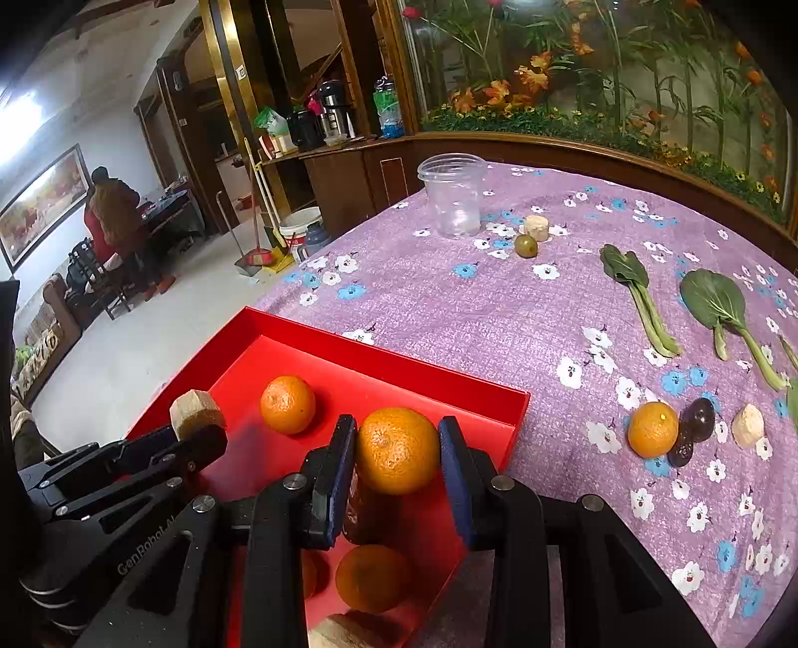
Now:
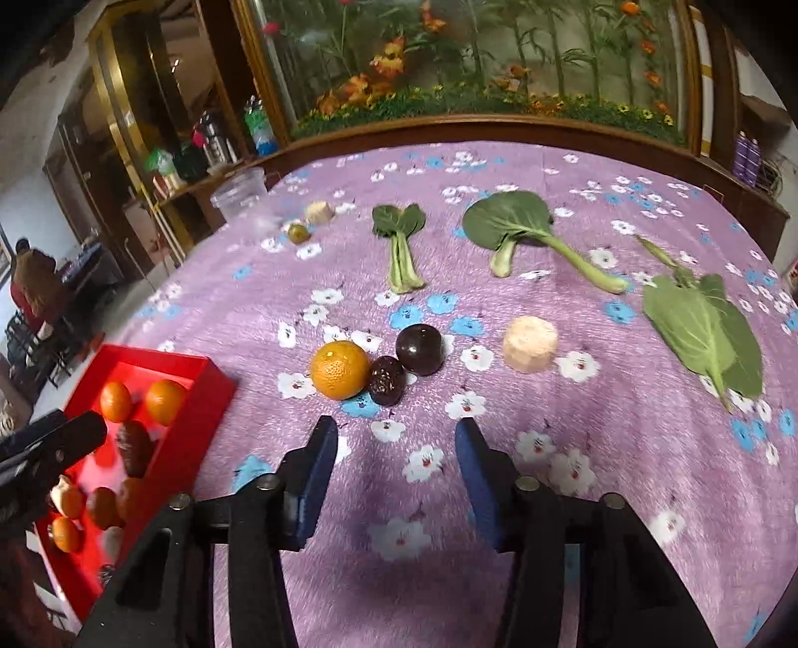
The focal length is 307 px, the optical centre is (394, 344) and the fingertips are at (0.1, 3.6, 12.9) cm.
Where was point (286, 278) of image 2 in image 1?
[539, 299]
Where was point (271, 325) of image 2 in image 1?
[550, 357]
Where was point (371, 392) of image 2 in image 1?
[670, 454]
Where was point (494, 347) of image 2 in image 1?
[728, 424]
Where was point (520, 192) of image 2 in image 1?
[716, 274]
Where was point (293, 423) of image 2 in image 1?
[616, 481]
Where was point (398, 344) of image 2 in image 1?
[690, 412]
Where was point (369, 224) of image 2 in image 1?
[597, 261]
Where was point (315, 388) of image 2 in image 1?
[620, 442]
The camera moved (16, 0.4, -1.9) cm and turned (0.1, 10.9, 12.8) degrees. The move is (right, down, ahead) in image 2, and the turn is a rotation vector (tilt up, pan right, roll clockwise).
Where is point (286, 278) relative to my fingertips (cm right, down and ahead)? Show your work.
Match in image 1: (539, 299)
Lens distortion: too large to triangulate
Estimated depth ≈ 26.8 cm
Right of the camera ≈ -10.1 cm
Down from the camera ≈ -6.1 cm
From the fingertips = (right, down, depth) - fingertips = (-10.1, -6.1, 26.8) - (0.1, 3.6, 12.9) = (-10.2, -9.7, 13.9) cm
If I closed now, would that point be between the fingertips? no
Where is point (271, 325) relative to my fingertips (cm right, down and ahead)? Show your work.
Match in image 1: (550, 357)
Lens distortion: too large to triangulate
Estimated depth ≈ 22.6 cm
Right of the camera ≈ -9.6 cm
Down from the camera ≈ -1.4 cm
From the fingertips = (right, down, depth) - fingertips = (-9.6, -1.4, 22.6) - (0.1, 3.6, 12.9) = (-9.7, -5.0, 9.7) cm
If I closed now, would that point be between the fingertips? no
